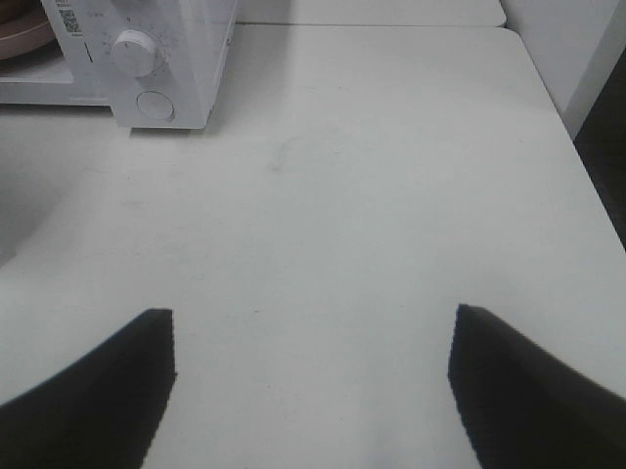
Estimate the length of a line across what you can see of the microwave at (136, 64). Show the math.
Real size ≈ 21.7 cm
Edge pixels: (20, 64), (224, 64)
Size in the image = 224 − 20 = 204 px
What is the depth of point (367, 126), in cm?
54.7
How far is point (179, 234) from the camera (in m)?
0.443
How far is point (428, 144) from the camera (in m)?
0.528
